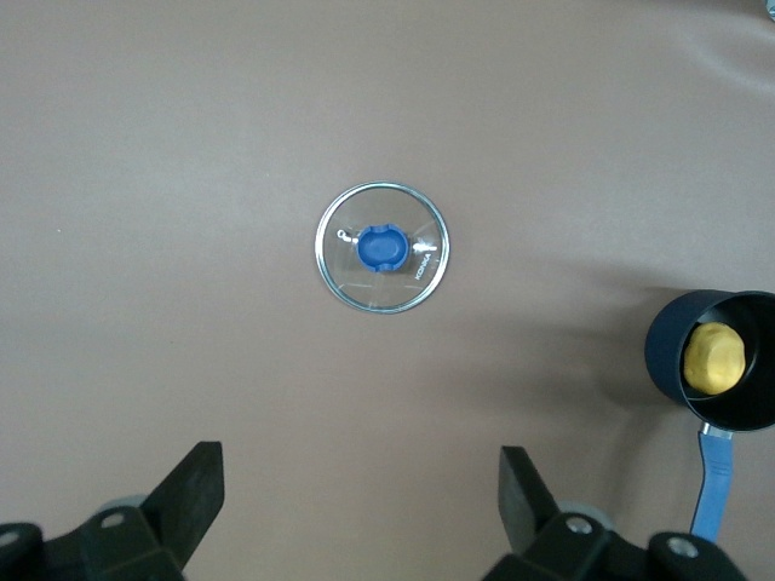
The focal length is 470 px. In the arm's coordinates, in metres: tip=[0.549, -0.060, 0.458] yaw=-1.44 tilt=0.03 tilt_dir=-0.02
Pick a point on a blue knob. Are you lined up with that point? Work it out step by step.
Blue knob: pixel (383, 245)
Where the gripper would land: (382, 323)
Offset right in the picture: about 0.004 m
Offset up in the picture: about 0.099 m
Picture right, in the arm's axes = (cos(yaw), sin(yaw)) = (cos(-1.44), sin(-1.44)) = (0.130, -0.991)
Picture up, in the arm's axes = (-sin(yaw), cos(yaw)) = (0.991, 0.130)
Move = offset right * picture right + offset up * picture up = 0.004 * (0.130, -0.991) + 0.099 * (0.991, 0.130) = (0.099, 0.009) m
Target = tip + move = (0.549, -0.060) + (0.099, 0.009) = (0.648, -0.051) m
Length of the move = sqrt(0.099^2 + 0.009^2) = 0.099 m
Lined up (within 0.02 m)? 0.099 >= 0.02, so no
